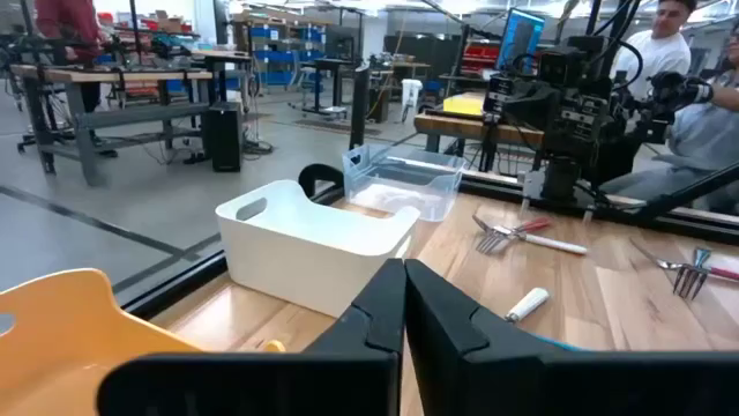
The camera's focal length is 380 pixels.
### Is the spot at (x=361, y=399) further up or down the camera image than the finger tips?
Down.

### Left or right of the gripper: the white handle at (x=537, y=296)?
Right.

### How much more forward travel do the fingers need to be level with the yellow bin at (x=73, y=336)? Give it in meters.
0.130 meters.

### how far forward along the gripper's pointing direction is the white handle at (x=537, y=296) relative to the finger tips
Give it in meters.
0.262 meters.

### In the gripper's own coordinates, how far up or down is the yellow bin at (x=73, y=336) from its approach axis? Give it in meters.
Down by 0.127 meters.

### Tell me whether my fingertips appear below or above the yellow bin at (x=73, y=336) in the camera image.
Above.

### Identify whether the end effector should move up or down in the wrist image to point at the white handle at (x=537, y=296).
Down.

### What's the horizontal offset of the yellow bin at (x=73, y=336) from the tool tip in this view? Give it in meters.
Left by 0.233 meters.

